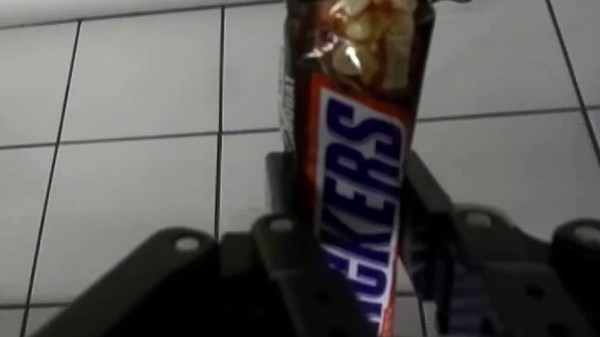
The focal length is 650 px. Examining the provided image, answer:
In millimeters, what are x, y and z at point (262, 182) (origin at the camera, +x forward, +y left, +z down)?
(728, 42, 15)

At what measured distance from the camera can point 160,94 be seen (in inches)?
31.42

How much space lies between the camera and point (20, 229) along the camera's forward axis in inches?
28.14

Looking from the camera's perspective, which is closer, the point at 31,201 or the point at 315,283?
the point at 315,283

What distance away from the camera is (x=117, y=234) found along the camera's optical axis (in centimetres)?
70.5

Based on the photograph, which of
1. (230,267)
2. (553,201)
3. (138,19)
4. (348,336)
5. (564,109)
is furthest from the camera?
(138,19)

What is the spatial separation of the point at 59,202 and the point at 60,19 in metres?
0.290

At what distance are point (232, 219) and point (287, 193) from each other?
560mm

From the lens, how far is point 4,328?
0.660 metres

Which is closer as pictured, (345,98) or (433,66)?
(345,98)

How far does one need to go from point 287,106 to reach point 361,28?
0.086 feet

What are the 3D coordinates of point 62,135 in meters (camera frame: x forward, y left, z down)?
(0.776, 0.293, -0.041)

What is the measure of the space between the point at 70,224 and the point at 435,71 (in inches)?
18.04

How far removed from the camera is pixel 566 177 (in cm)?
70.9

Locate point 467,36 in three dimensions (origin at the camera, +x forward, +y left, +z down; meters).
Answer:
(0.811, -0.201, -0.162)

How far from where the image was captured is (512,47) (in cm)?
79.7

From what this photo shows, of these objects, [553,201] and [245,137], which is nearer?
[553,201]

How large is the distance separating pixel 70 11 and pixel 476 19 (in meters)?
0.531

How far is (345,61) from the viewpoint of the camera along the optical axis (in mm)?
137

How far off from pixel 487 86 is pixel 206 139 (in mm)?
328

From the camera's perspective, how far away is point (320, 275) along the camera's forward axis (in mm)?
105

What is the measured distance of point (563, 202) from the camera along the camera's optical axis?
69.6 centimetres

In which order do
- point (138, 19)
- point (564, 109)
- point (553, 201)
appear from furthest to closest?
point (138, 19) → point (564, 109) → point (553, 201)
